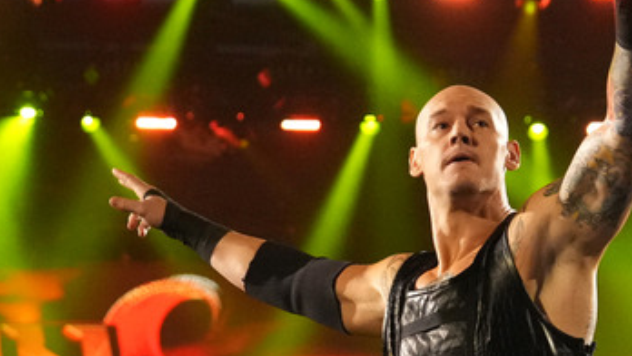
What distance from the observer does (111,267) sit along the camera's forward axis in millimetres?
9379

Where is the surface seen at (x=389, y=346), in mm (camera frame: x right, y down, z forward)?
(188, 431, 3374)

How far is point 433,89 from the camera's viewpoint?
9141 millimetres

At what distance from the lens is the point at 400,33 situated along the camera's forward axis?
8.91 metres

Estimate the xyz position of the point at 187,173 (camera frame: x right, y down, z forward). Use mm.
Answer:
(-924, -30, 9652)

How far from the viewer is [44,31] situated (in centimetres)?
885

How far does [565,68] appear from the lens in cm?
895

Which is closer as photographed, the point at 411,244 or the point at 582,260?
the point at 582,260

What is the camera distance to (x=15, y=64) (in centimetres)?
895

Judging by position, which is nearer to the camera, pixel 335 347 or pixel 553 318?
pixel 553 318

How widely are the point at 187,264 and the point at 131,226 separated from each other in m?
5.28

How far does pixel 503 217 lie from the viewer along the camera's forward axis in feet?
11.4

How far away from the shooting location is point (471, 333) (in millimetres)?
3104

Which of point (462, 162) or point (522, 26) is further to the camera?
point (522, 26)

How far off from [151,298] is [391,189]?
1.96m

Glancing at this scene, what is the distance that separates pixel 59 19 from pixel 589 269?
6337mm

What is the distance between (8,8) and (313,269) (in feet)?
17.9

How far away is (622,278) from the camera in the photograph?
379 inches

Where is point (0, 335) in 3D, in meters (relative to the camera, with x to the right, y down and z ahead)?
(-2.16, 1.08, 9.16)

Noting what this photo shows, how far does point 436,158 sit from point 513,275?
1.70ft

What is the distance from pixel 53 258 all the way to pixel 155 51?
1.68 m
